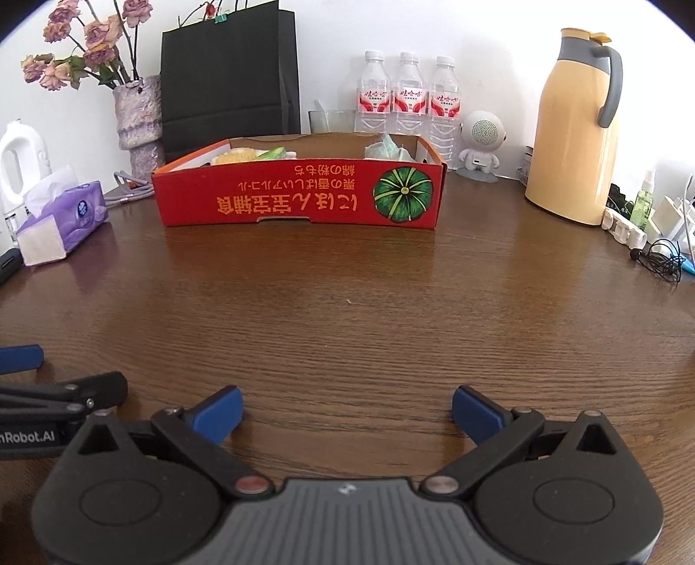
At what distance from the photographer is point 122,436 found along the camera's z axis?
0.207 feet

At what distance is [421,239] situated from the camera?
0.300 meters

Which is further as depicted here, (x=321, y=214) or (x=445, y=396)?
(x=321, y=214)

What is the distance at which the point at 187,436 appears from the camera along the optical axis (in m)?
0.071

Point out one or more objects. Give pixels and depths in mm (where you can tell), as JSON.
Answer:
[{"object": "purple tissue pack", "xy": [61, 222]}, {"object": "yellow thermos", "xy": [574, 131], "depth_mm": 313}, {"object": "shallow red cardboard box", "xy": [300, 196], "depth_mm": 307}, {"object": "green packet", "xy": [276, 153]}, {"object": "small white speaker", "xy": [480, 144], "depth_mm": 479}]

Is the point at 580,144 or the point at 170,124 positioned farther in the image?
the point at 170,124

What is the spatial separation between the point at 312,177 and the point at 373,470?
0.860 ft

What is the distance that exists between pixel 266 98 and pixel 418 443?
1.740 feet

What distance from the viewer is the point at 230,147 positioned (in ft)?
1.563

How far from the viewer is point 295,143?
1.532 ft

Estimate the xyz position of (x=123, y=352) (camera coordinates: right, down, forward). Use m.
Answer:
(-0.152, 0.026, 0.179)

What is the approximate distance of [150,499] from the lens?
4.5 cm

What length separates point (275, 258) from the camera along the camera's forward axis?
269 millimetres

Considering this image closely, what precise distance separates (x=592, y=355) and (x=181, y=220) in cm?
42.1

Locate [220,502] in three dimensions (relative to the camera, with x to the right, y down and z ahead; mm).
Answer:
(-24, 35, 50)

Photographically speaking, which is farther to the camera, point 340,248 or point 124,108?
point 124,108

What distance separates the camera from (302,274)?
0.817ft

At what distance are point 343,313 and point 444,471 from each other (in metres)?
0.157
